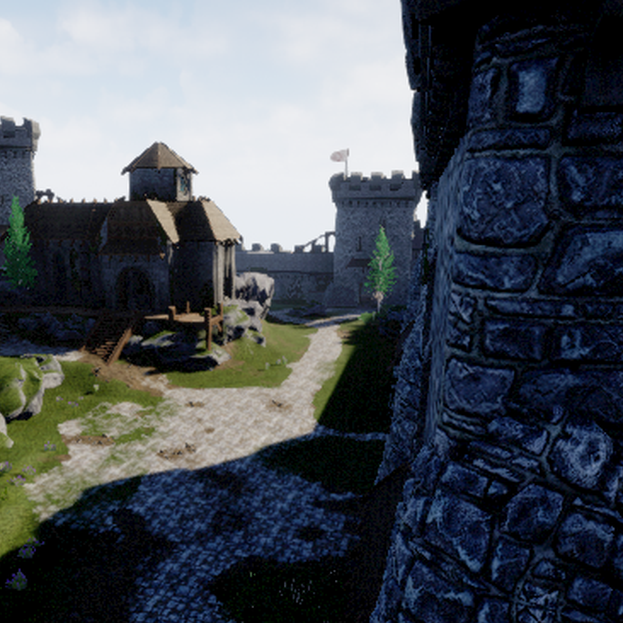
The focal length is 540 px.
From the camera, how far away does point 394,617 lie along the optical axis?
599 cm

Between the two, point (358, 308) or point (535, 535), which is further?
point (358, 308)

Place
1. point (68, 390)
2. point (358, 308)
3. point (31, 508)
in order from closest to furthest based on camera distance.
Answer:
point (31, 508) < point (68, 390) < point (358, 308)

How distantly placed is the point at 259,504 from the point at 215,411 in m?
11.2

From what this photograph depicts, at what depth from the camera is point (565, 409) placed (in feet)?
18.0

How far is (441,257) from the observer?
8869mm

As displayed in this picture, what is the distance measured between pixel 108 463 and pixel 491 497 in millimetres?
23801

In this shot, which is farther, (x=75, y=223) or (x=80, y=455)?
(x=75, y=223)

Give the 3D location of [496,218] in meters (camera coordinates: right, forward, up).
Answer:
(1.61, 5.38, 0.80)

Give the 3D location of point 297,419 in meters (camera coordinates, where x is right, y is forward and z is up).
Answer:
(-1.00, 32.90, -6.66)

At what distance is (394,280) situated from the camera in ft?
250

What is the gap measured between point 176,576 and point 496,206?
17.3 metres

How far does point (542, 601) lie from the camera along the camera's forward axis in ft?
16.8

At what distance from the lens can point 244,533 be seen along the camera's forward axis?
20.8 metres

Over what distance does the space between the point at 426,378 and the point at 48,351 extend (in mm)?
36784

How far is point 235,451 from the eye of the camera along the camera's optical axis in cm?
2775

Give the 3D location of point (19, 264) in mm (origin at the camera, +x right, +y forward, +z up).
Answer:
(-26743, 47006, 4314)

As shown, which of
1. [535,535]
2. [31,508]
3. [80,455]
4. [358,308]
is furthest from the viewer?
[358,308]

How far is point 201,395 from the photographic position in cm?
3619

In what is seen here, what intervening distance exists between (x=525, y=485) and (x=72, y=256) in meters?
49.7

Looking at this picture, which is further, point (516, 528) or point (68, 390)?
point (68, 390)

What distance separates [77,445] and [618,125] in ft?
91.8

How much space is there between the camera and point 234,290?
5155 cm
